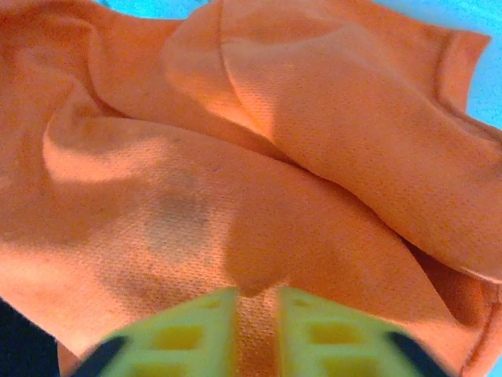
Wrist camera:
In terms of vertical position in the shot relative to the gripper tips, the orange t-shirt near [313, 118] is further up.
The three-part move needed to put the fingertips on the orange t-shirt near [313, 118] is 0.021 m to the right, 0.046 m up and 0.045 m forward.
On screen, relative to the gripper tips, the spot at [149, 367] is lower.
